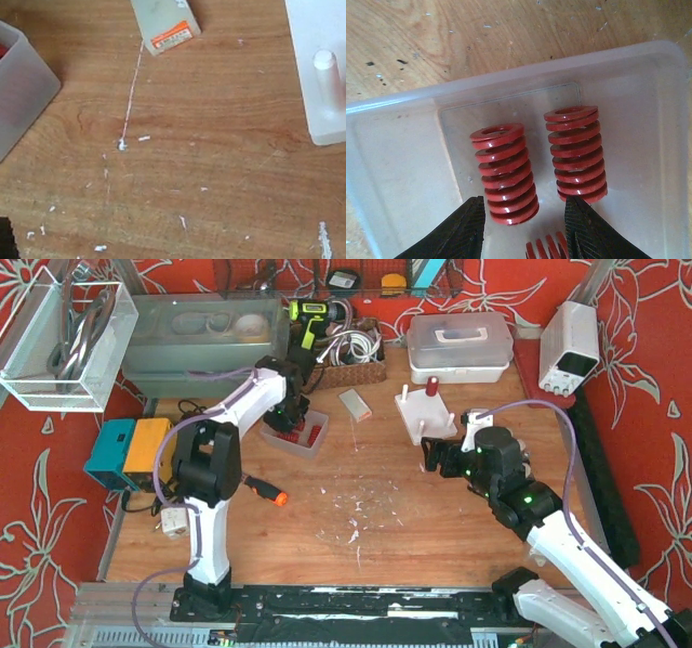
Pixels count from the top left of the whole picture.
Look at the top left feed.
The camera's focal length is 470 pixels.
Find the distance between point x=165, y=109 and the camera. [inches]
15.0 inches

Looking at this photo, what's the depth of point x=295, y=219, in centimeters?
30.2 centimeters

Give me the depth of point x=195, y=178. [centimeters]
34.3 centimeters

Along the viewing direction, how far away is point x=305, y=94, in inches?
12.6 inches

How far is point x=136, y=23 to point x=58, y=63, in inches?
3.2 inches

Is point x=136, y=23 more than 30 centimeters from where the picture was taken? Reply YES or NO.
YES

